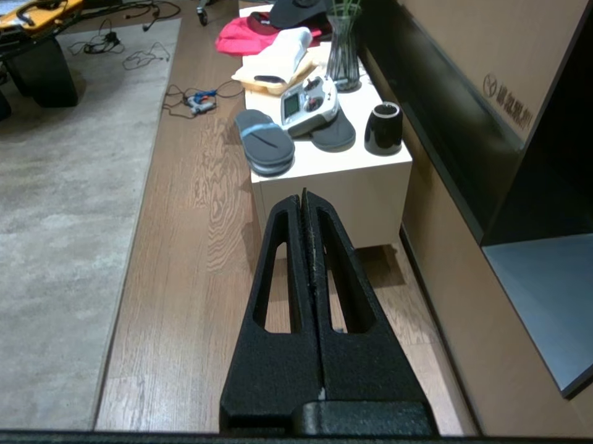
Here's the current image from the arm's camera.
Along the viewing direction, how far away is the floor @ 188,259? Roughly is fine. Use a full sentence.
The range from the camera to the floor @ 188,259 is 1.29m.
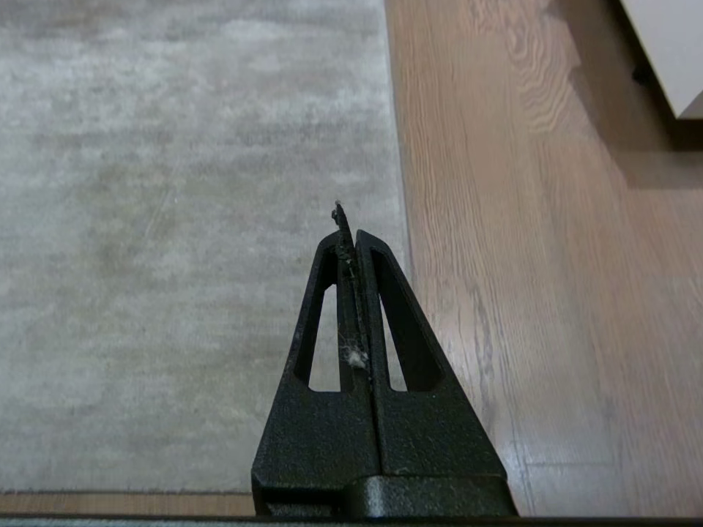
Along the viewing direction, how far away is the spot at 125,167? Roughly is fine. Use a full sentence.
The range from the camera to the spot at 125,167 is 0.90m.
